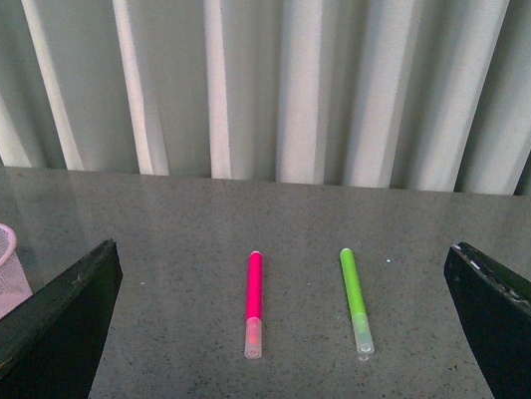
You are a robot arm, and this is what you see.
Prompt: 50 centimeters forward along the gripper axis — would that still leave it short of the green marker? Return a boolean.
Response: False

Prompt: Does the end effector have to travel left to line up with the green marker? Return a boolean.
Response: False

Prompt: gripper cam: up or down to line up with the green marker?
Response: Down

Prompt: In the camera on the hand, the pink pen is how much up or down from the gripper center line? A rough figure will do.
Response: 26 centimeters down

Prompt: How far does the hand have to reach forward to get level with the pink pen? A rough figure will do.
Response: 25 centimeters

